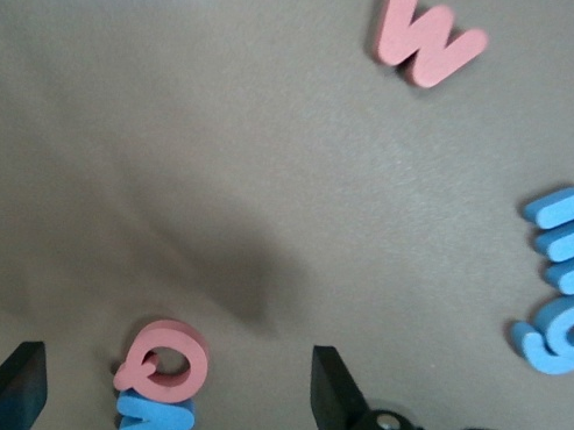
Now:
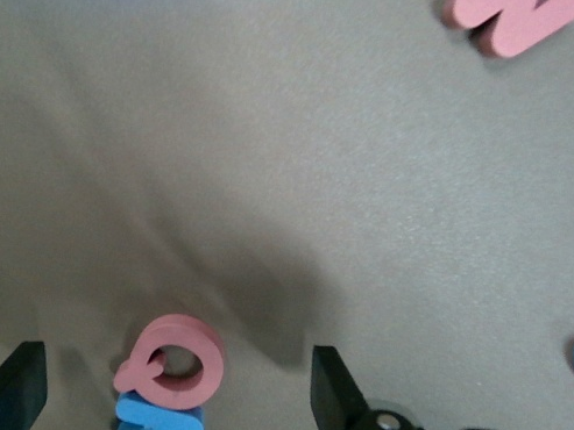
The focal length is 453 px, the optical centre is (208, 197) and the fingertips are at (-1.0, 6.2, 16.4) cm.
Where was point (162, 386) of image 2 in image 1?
[156, 383]
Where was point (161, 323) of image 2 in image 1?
[152, 328]
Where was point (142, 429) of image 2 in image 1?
[141, 422]
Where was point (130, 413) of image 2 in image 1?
[130, 408]
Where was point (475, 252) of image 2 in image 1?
[419, 251]
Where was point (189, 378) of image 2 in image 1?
[179, 375]
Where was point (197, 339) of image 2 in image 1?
[184, 341]
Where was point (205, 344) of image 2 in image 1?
[191, 345]
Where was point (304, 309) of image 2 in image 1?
[275, 296]
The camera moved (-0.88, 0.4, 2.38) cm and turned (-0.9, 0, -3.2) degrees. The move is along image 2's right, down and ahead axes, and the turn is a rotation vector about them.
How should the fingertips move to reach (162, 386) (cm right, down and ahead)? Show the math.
In image 1: (156, 383)
Lens distortion: small
Corrected for the turn = (156, 383) rotated by (0.9, 0, 3.2) degrees = (146, 372)
Shift in x = 146 - 162 = -16 px
Pixels from centre = 146 - 208 = -62 px
Depth = (focal length * move right - pixels from centre * move ahead) / shift = (453 * (-0.88) - (-62) * 2.38) / (-16) = (-398.64 - (-147.56)) / (-16) = -251.08 / (-16) = 15.7 cm
Right of the camera = (x - centre x) * depth / focal length = (162 - 208) * 15.7 / 453 = -1.6 cm
Down from the camera = (y - centre y) * depth / focal length = (386 - 197) * 15.7 / 453 = 6.6 cm
From the fingertips = (right, down, depth) - fingertips = (-1.6, 6.6, 15.7) - (-1.0, 6.2, 16.4) = (-0.6, 0.4, -0.7) cm
Is that point where the fingertips would close? yes
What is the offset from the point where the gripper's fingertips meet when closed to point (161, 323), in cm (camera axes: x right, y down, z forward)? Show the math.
In image 1: (152, 328)
Lens distortion: small
Corrected for the turn = (152, 328) rotated by (0.9, 0, 3.2) degrees = (145, 317)
Shift in x = 145 - 161 = -16 px
Pixels from centre = 145 - 208 = -63 px
Depth = (focal length * move right - pixels from centre * move ahead) / shift = (453 * (-0.88) - (-63) * 2.38) / (-16) = (-398.64 - (-149.94)) / (-16) = -248.7 / (-16) = 15.5 cm
Right of the camera = (x - centre x) * depth / focal length = (161 - 208) * 15.5 / 453 = -1.6 cm
Down from the camera = (y - centre y) * depth / focal length = (323 - 197) * 15.5 / 453 = 4.3 cm
From the fingertips = (right, down, depth) - fingertips = (-1.6, 4.3, 15.5) - (-1.0, 6.2, 16.4) = (-0.6, -1.9, -0.9) cm
Is that point where the fingertips would close? no
